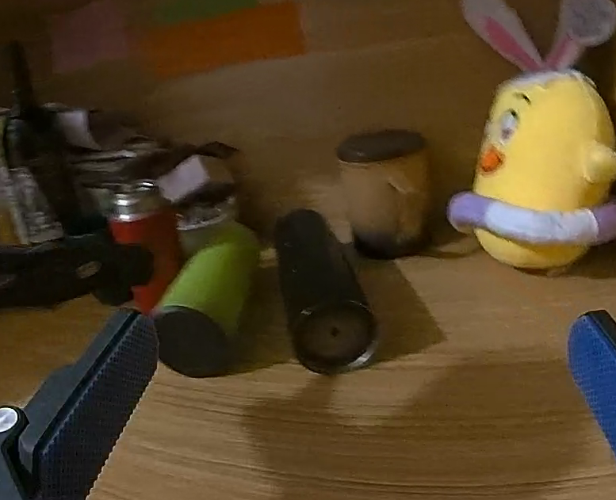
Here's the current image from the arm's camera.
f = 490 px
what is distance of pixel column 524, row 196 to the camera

roughly 0.364 m

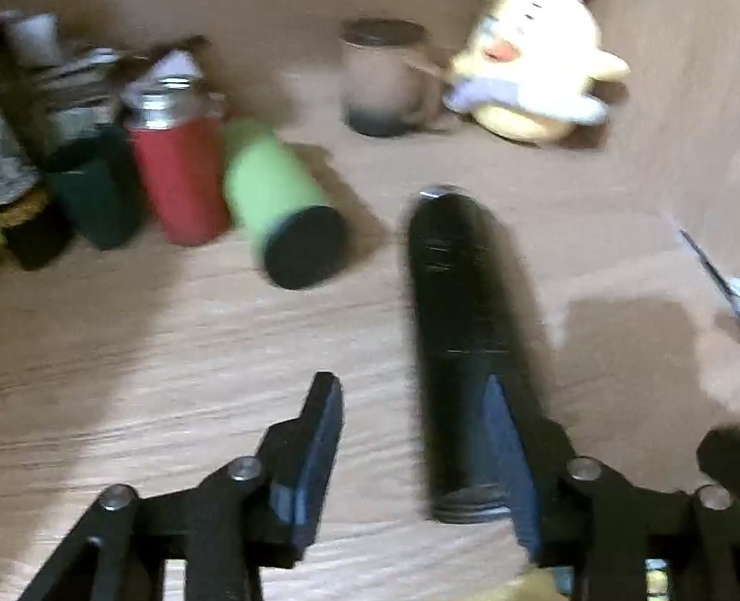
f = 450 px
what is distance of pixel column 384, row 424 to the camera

roughly 0.245 m

